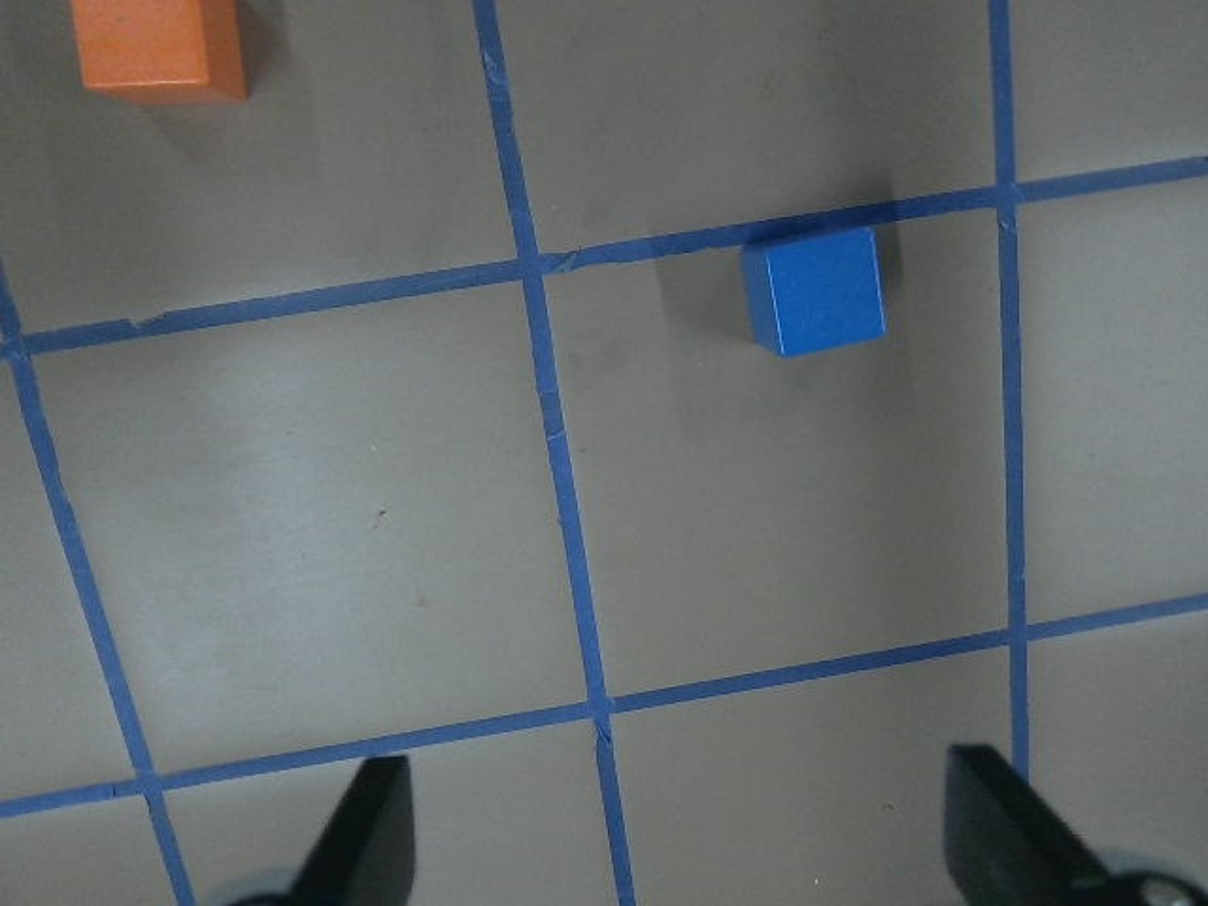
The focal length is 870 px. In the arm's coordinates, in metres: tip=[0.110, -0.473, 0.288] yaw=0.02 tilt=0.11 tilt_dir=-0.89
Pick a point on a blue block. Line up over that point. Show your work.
Blue block: pixel (816, 284)
Going straight down, the gripper lands at: (595, 467)
Offset right in the image: about 0.096 m
Offset up in the image: about 0.090 m
Image right, in the arm's axes = (cos(yaw), sin(yaw)) = (cos(0.02), sin(0.02)) = (1.000, 0.020)
Image up, in the arm's axes = (-sin(yaw), cos(yaw)) = (-0.020, 1.000)
Move = offset right * image right + offset up * image up = 0.096 * (1.000, 0.020) + 0.090 * (-0.020, 1.000) = (0.094, 0.092) m
New position = tip + move = (0.110, -0.473) + (0.094, 0.092) = (0.204, -0.381) m
Length of the move = sqrt(0.094^2 + 0.092^2) = 0.132 m
Lined up before moving (within 0.02 m)? 0.132 >= 0.02, so no
